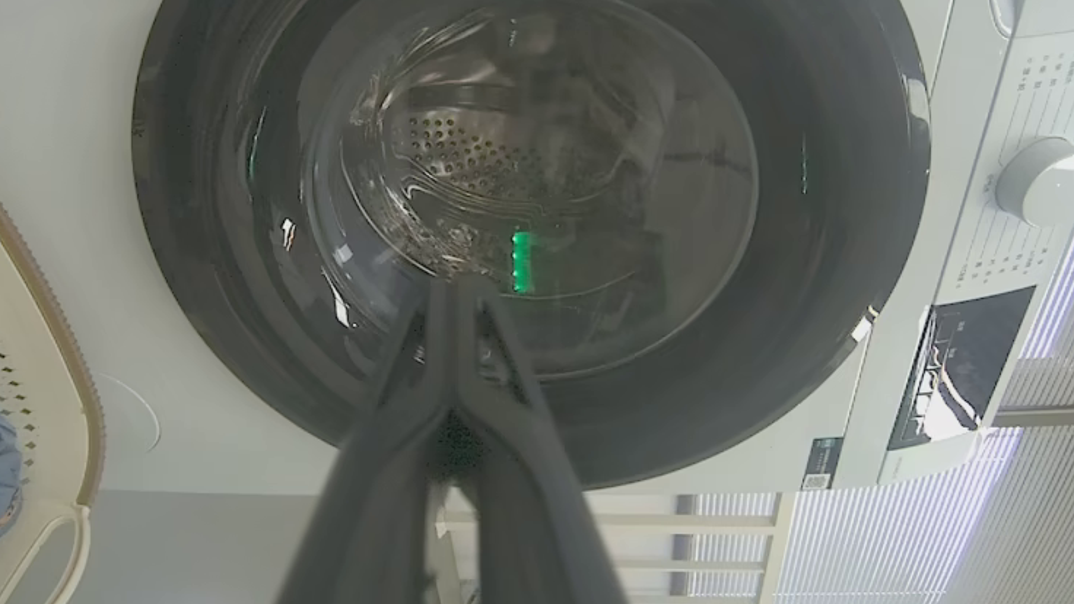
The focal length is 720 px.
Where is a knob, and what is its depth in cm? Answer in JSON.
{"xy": [1041, 180], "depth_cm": 43.0}
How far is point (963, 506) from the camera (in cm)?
204.0
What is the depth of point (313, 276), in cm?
51.1
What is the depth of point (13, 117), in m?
0.460
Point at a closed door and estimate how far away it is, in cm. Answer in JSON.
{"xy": [222, 21], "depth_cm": 38.9}
